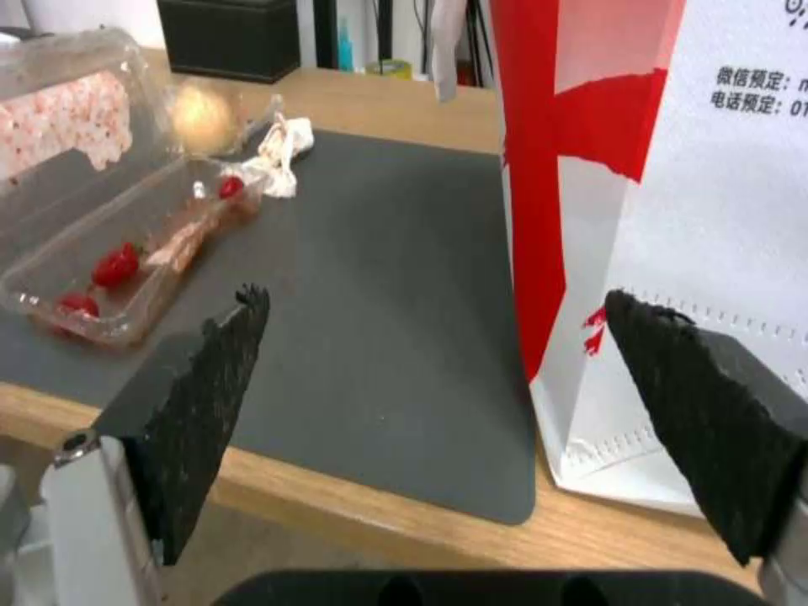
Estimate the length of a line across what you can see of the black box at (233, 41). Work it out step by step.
Real size ≈ 22.6 cm
Edges: (166, 41), (298, 41)
Size in pixels = 298 - 166 = 132 px
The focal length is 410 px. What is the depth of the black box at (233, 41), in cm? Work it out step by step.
Depth = focal length × real size / size in pixels = 410 × 22.6 / 132 = 70.2 cm
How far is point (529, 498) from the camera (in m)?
0.22
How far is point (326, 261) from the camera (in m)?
0.35
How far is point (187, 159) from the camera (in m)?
0.46
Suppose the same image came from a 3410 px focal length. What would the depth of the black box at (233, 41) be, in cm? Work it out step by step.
Depth = focal length × real size / size in pixels = 3410 × 22.6 / 132 = 583.8 cm
